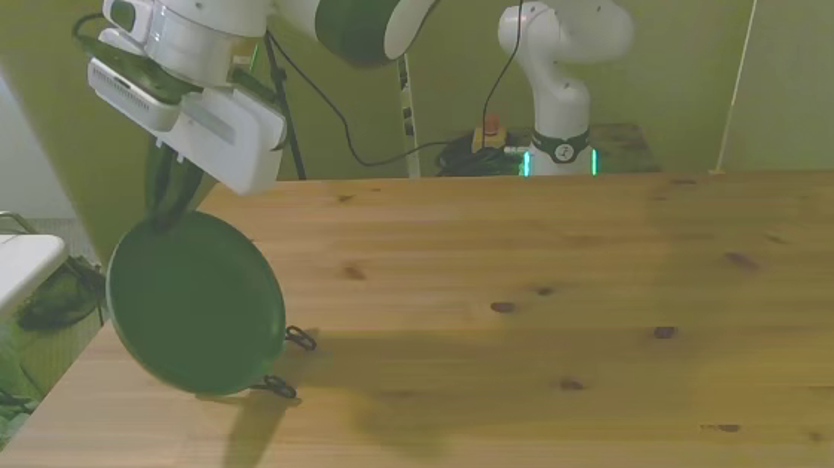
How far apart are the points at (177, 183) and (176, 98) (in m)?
0.081
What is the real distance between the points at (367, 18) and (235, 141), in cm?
15.3
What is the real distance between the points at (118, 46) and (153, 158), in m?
0.101
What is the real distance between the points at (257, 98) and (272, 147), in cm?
4.2
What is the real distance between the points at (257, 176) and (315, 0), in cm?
15.7
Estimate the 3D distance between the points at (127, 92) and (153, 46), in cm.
8.6
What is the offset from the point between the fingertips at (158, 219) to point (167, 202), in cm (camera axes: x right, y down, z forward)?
2.3, -1.6, -2.6
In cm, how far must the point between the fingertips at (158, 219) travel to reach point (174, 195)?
4.5
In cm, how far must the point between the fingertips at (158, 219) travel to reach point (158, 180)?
4.8
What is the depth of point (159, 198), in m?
0.554
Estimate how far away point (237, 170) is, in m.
0.499
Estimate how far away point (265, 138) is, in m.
0.489
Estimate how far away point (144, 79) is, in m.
0.517
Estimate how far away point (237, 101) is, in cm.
48.3
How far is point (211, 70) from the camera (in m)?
0.476
